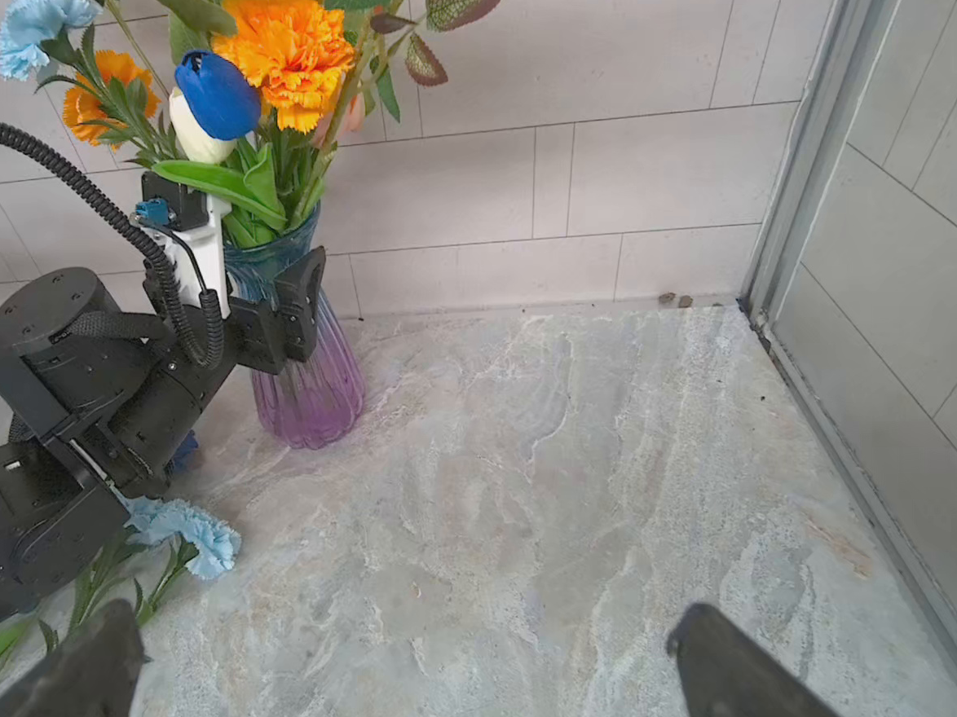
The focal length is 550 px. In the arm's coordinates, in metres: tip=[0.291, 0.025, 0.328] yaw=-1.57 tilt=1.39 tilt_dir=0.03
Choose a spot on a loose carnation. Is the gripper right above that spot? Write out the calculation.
Loose carnation: pixel (189, 535)
Going straight down, the gripper lands: below the picture
Offset right in the picture ≈ -0.215 m
Offset up in the picture ≈ 0.195 m
Picture right, in the arm's axes = (cos(yaw), sin(yaw)) = (cos(-1.57), sin(-1.57)) = (0.001, -1.000)
Picture up, in the arm's axes = (-sin(yaw), cos(yaw)) = (1.000, 0.001)
Move = offset right × picture right + offset up × picture up = -0.215 × (0.001, -1.000) + 0.195 × (1.000, 0.001) = (0.195, 0.215) m
Target = tip + move = (0.291, 0.025) + (0.195, 0.215) = (0.486, 0.240) m
Distance to move = √(0.195² + 0.215²) = 0.290 m
Lined up (within 0.02 m)? 0.290 ≥ 0.02, so no
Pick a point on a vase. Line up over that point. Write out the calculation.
Vase: pixel (311, 397)
Going straight down, the gripper lands: below the picture
Offset right in the picture ≈ -0.131 m
Offset up in the picture ≈ 0.309 m
Picture right, in the arm's axes = (cos(yaw), sin(yaw)) = (cos(-1.57), sin(-1.57)) = (0.001, -1.000)
Picture up, in the arm's axes = (-sin(yaw), cos(yaw)) = (1.000, 0.001)
Move = offset right × picture right + offset up × picture up = -0.131 × (0.001, -1.000) + 0.309 × (1.000, 0.001) = (0.309, 0.131) m
Target = tip + move = (0.291, 0.025) + (0.309, 0.131) = (0.600, 0.156) m
Distance to move = √(0.309² + 0.131²) = 0.336 m
Lined up before the move (within 0.02 m)? 0.336 ≥ 0.02, so no
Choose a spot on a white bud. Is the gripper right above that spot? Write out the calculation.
White bud: pixel (193, 134)
Going straight down, the gripper lands: below the picture
Offset right in the picture ≈ -0.124 m
Offset up in the picture ≈ 0.251 m
Picture right, in the arm's axes = (cos(yaw), sin(yaw)) = (cos(-1.57), sin(-1.57)) = (0.001, -1.000)
Picture up, in the arm's axes = (-sin(yaw), cos(yaw)) = (1.000, 0.001)
Move = offset right × picture right + offset up × picture up = -0.124 × (0.001, -1.000) + 0.251 × (1.000, 0.001) = (0.251, 0.124) m
Target = tip + move = (0.291, 0.025) + (0.251, 0.124) = (0.542, 0.149) m
Distance to move = √(0.251² + 0.124²) = 0.280 m
Lined up (within 0.02 m)? 0.280 ≥ 0.02, so no
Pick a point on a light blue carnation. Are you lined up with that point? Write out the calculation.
Light blue carnation: pixel (40, 28)
Going straight down, the gripper lands: below the picture
Offset right in the picture ≈ -0.180 m
Offset up in the picture ≈ 0.248 m
Picture right, in the arm's axes = (cos(yaw), sin(yaw)) = (cos(-1.57), sin(-1.57)) = (0.001, -1.000)
Picture up, in the arm's axes = (-sin(yaw), cos(yaw)) = (1.000, 0.001)
Move = offset right × picture right + offset up × picture up = -0.180 × (0.001, -1.000) + 0.248 × (1.000, 0.001) = (0.248, 0.180) m
Target = tip + move = (0.291, 0.025) + (0.248, 0.180) = (0.539, 0.205) m
Distance to move = √(0.248² + 0.180²) = 0.306 m
Lined up (within 0.02 m)? 0.306 ≥ 0.02, so no
